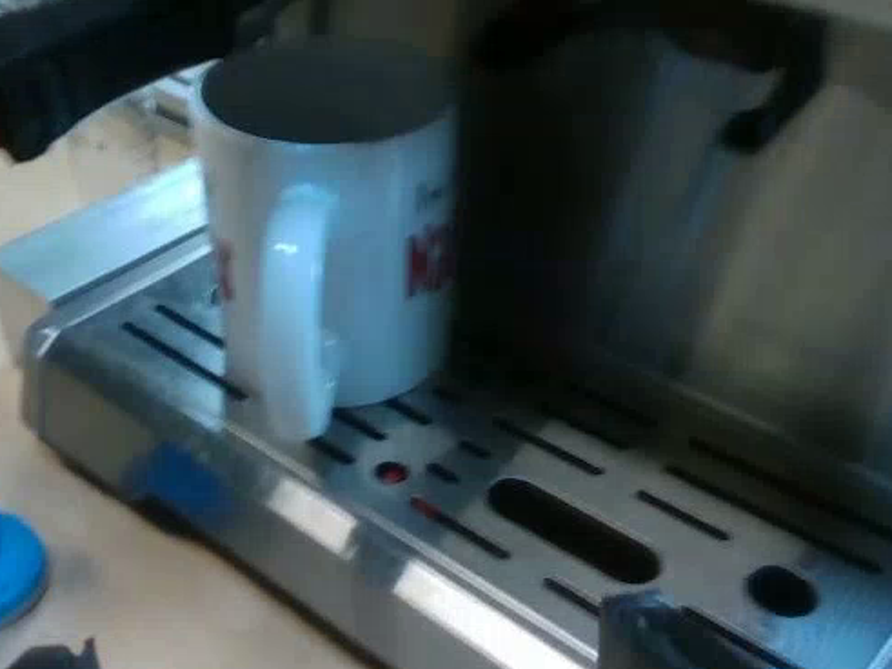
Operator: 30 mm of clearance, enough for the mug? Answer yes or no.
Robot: no
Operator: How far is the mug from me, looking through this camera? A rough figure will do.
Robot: Close to 344 mm.
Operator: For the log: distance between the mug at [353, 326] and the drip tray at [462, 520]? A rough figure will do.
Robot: Somewhere around 70 mm.
